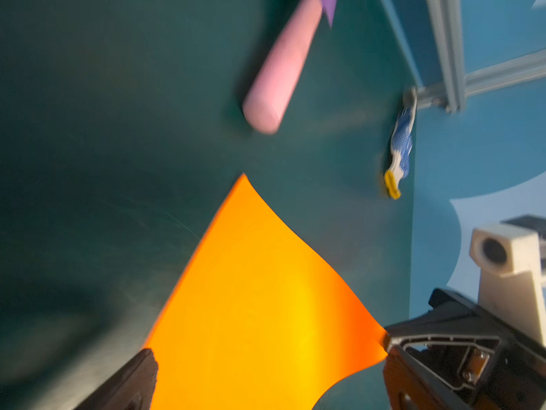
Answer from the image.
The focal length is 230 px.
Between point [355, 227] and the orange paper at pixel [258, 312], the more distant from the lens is point [355, 227].
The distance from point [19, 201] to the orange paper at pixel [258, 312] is 14 centimeters.
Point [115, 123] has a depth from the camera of 10 centimeters.
